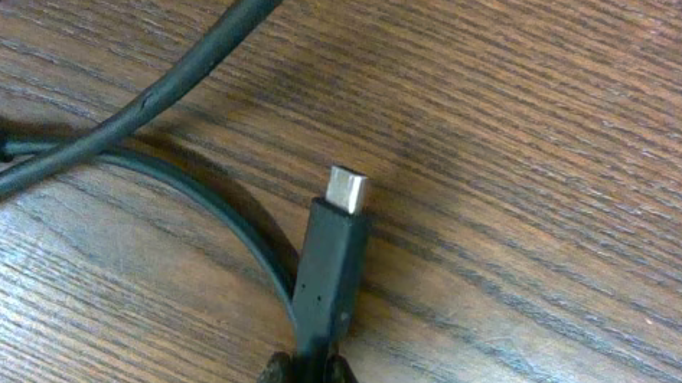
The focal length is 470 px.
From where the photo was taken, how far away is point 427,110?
9.5 centimetres

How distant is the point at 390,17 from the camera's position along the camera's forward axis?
0.309 feet

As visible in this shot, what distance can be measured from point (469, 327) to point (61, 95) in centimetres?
9.8

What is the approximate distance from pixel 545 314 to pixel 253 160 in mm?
68

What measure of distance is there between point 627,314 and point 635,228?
0.018 metres

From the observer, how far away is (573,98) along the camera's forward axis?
9.5cm

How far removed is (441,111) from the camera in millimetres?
95

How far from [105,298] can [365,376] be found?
2.30 inches

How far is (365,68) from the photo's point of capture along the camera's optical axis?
0.095 metres

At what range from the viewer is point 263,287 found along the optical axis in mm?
97

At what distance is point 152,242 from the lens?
97 millimetres

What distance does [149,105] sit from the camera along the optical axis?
0.090 metres

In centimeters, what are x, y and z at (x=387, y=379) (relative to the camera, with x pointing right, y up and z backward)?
(1.0, -4.0, -9.9)

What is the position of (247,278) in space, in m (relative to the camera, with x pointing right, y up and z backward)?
(-0.020, -0.018, -0.097)

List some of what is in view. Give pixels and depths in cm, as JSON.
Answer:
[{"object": "stiff plug", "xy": [332, 261], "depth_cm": 8.7}]
